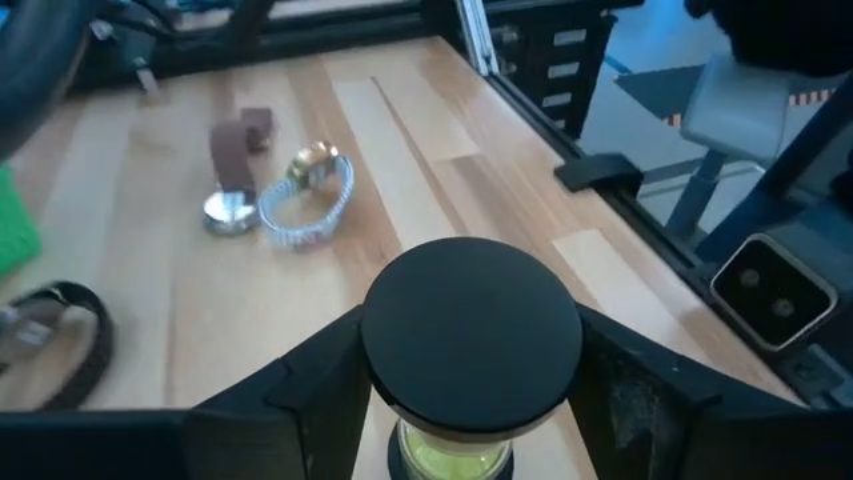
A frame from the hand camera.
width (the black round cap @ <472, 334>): 1.7 inches
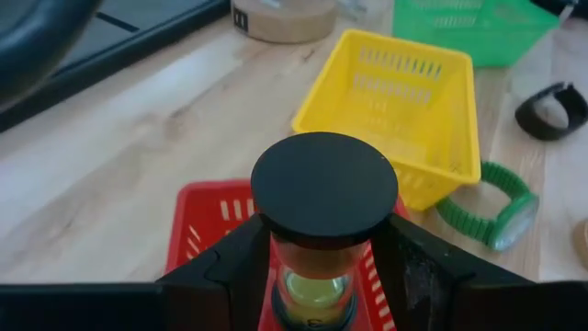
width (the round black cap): 1.7 inches
